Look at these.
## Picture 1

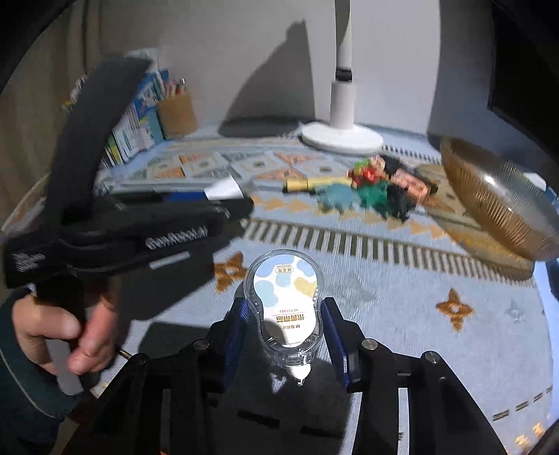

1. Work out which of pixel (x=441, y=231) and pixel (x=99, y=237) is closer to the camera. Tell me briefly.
Pretty sure it's pixel (x=99, y=237).
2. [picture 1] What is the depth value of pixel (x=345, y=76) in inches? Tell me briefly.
Approximately 11.4 in.
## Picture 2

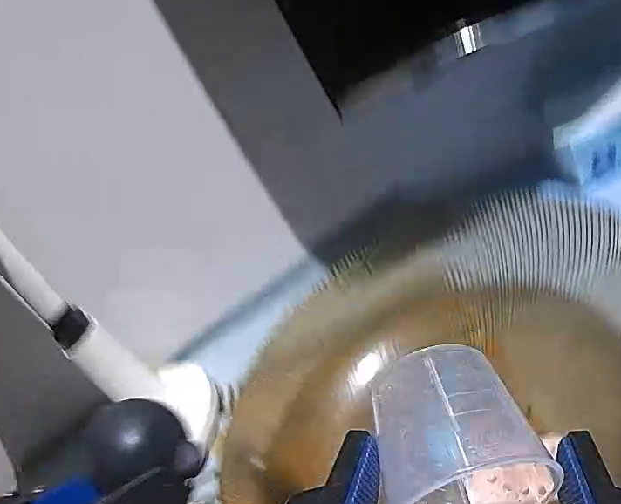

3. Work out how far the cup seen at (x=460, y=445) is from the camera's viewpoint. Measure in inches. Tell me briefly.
4.3 in or so.
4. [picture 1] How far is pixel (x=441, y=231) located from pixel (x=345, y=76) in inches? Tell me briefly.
Best guess: 12.4 in.
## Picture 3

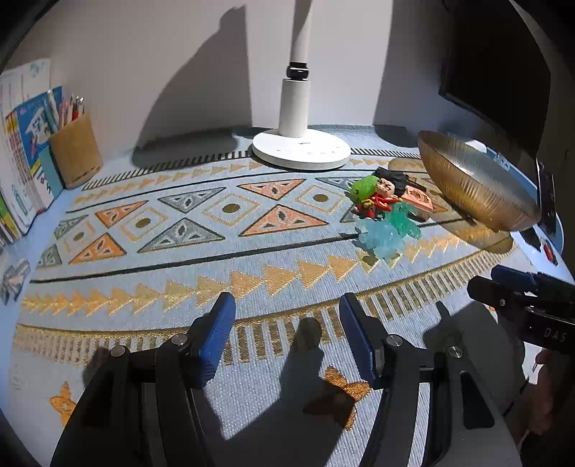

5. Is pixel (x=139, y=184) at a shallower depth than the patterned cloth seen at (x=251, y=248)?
No
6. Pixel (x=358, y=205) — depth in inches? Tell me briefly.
9.4 in or so.
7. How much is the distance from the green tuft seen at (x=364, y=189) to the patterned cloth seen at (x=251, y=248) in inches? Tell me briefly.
approx 5.6 in
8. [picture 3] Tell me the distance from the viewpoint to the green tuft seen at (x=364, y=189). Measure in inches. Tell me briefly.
9.1 in or so.
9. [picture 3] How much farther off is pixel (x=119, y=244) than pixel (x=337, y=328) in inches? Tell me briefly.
Estimated 1.5 in.
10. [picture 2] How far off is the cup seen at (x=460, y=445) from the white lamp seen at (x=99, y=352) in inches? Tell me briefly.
16.3 in
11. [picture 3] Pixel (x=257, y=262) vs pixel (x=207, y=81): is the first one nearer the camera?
Yes
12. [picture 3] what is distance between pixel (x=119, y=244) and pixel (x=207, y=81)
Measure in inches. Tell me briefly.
They're about 12.2 in apart.
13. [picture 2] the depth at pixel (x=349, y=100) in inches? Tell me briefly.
13.5 in or so.
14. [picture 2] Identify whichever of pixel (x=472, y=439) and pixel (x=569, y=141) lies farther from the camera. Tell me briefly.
Pixel (x=569, y=141) is the farther one.
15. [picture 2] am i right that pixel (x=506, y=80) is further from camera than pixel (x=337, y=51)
Yes
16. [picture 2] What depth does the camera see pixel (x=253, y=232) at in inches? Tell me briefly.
Around 19.6 in.
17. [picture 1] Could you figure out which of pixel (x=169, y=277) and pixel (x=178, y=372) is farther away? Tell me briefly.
Pixel (x=169, y=277) is deeper.
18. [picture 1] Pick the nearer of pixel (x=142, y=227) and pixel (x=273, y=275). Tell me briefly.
Pixel (x=142, y=227) is closer to the camera.
